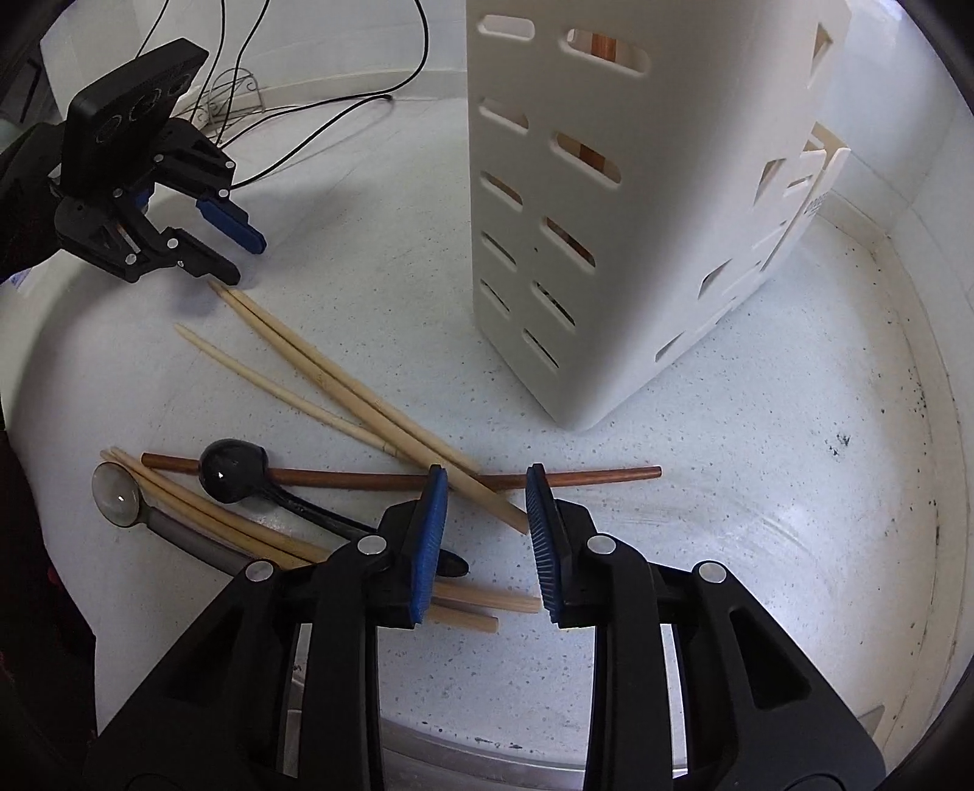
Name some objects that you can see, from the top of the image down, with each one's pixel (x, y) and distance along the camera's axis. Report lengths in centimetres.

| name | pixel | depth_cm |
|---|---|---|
| white plastic utensil holder | [640, 169] | 5.3 |
| light wooden chopstick | [324, 416] | 14.8 |
| light wooden chopstick | [464, 462] | 14.1 |
| black spoon | [231, 470] | 12.3 |
| brown wooden chopstick | [316, 479] | 13.4 |
| light wooden chopstick | [255, 538] | 12.1 |

